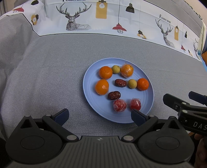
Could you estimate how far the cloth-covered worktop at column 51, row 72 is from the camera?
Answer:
I'd estimate 10.2 inches.
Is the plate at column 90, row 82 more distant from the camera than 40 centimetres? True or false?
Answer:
false
